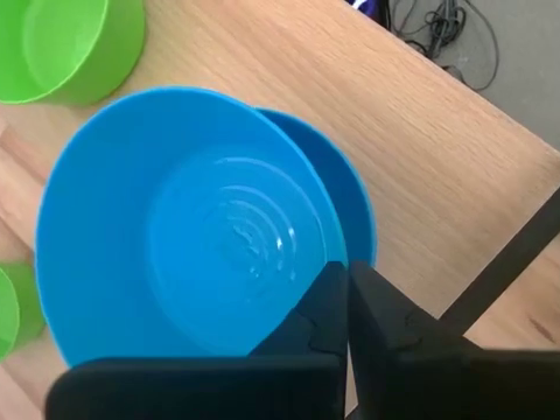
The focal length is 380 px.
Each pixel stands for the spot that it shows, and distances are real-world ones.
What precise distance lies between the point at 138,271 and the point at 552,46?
1261mm

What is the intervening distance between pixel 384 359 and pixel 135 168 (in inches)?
5.05

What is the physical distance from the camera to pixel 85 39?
25.8 cm

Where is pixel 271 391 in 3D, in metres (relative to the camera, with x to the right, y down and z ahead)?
(-0.001, 0.017, 0.035)

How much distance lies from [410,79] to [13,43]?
0.256 m

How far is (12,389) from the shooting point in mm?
470

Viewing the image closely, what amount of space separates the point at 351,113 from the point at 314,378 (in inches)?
7.40

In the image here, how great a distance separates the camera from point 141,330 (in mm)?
163

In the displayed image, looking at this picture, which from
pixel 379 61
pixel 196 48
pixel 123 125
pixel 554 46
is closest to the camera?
pixel 123 125

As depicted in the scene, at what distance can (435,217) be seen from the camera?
19.1 cm

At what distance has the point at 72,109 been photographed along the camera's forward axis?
10.33 inches

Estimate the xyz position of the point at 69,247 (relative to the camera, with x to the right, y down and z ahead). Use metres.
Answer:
(-0.081, 0.015, 0.153)

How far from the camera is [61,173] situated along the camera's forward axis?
14.3 centimetres

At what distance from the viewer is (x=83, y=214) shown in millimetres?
155

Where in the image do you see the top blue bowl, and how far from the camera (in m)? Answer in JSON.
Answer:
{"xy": [196, 244], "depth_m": 0.169}

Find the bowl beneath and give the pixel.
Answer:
[349,200]

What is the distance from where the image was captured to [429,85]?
0.195 m

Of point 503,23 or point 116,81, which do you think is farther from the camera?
point 503,23

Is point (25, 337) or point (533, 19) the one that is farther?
point (533, 19)
